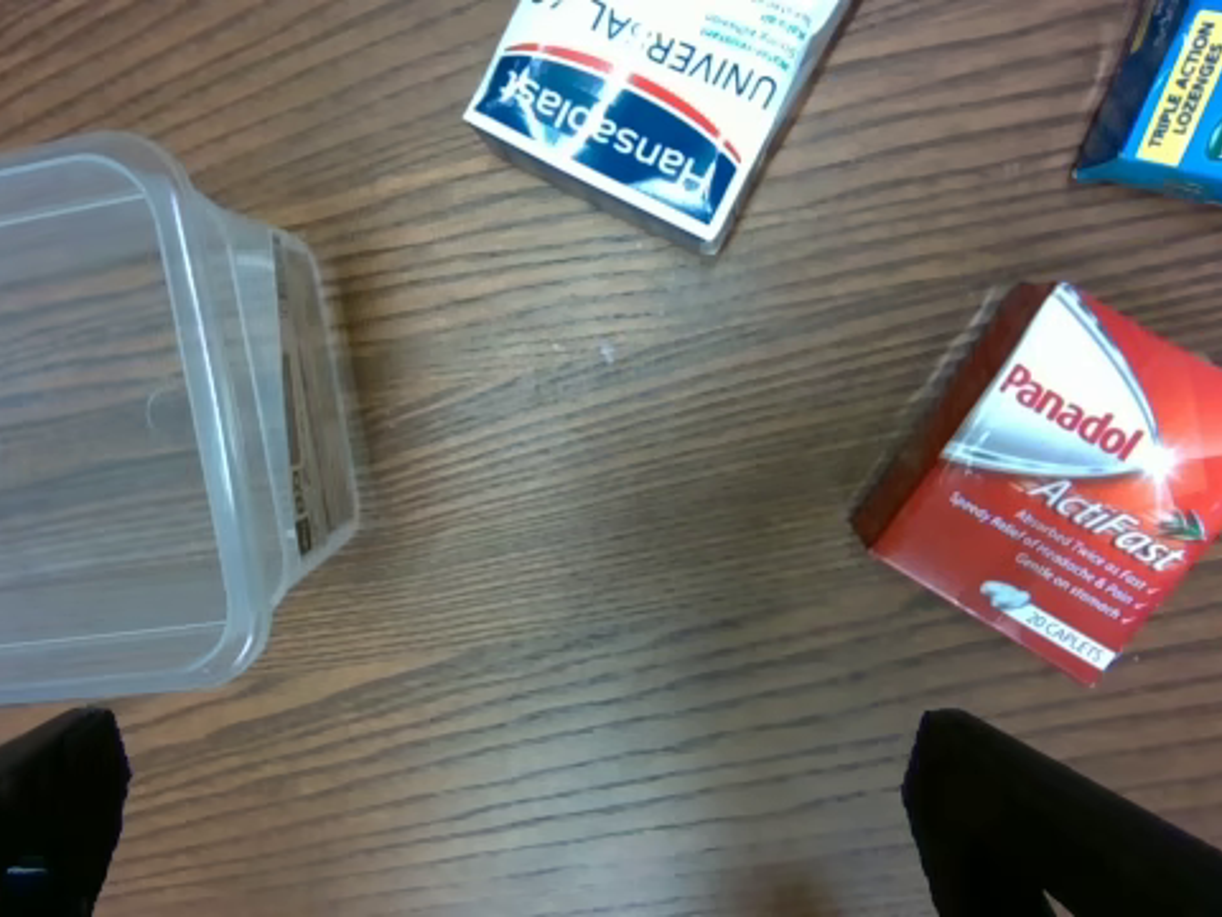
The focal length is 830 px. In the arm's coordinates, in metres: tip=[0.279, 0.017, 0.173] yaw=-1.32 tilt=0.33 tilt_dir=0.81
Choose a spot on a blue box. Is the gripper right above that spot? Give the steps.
Blue box: at (1210, 123)
Spot straight below the gripper: (606, 477)
Gap right in the picture ≈ 0.147 m
Gap up in the picture ≈ 0.100 m
Picture right, in the arm's axes = (cos(yaw), sin(yaw)) = (cos(-1.32), sin(-1.32)) = (0.248, -0.969)
Picture up, in the arm's axes = (-sin(yaw), cos(yaw)) = (0.969, 0.248)
Move = gap right × picture right + gap up × picture up = 0.147 × (0.248, -0.969) + 0.100 × (0.969, 0.248) = (0.133, -0.118) m
New position = tip + move = (0.279, 0.017) + (0.133, -0.118) = (0.412, -0.101) m
Length of the move = √(0.133² + (-0.118)²) = 0.178 m
Lined up (within 0.02 m)? 0.178 ≥ 0.02, so no
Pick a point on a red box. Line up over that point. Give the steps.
Red box: at (1090, 449)
Spot straight below the gripper: (606, 477)
Gap right in the picture ≈ 0.129 m
Gap up in the picture ≈ 0.019 m
Picture right, in the arm's axes = (cos(yaw), sin(yaw)) = (cos(-1.32), sin(-1.32)) = (0.248, -0.969)
Picture up, in the arm's axes = (-sin(yaw), cos(yaw)) = (0.969, 0.248)
Move = gap right × picture right + gap up × picture up = 0.129 × (0.248, -0.969) + 0.019 × (0.969, 0.248) = (0.050, -0.120) m
New position = tip + move = (0.279, 0.017) + (0.050, -0.120) = (0.329, -0.103) m
Length of the move = √(0.050² + (-0.120)²) = 0.130 m
Already lined up (within 0.02 m)? 0.130 ≥ 0.02, so no
